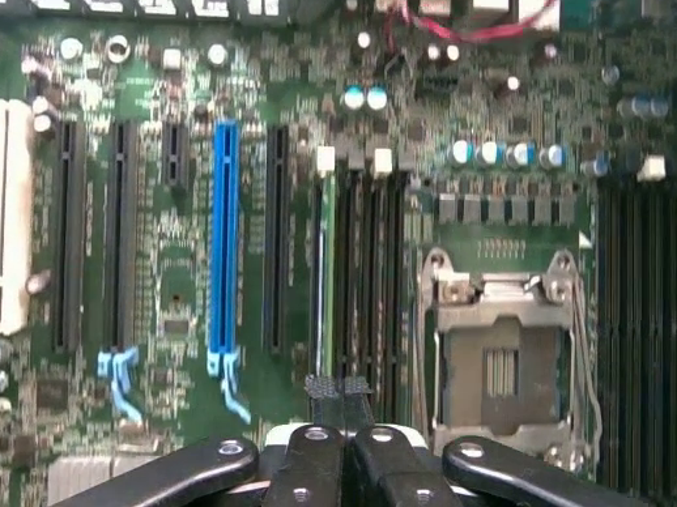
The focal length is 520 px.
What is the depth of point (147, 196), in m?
0.207
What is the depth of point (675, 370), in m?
0.222
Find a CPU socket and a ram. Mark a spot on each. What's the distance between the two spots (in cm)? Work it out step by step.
CPU socket: pixel (499, 357), depth ≈ 21.5 cm
Ram: pixel (320, 273), depth ≈ 20.6 cm
Gap in the image plane ≈ 8.4 cm
Depth gap = 21.5 - 20.6 = 0.9 cm
Total distance = sqrt(gap in the image plane^2 + depth gap^2) = sqrt(8.4^2 + 0.9^2) = 8.4 cm
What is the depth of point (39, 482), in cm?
20.0
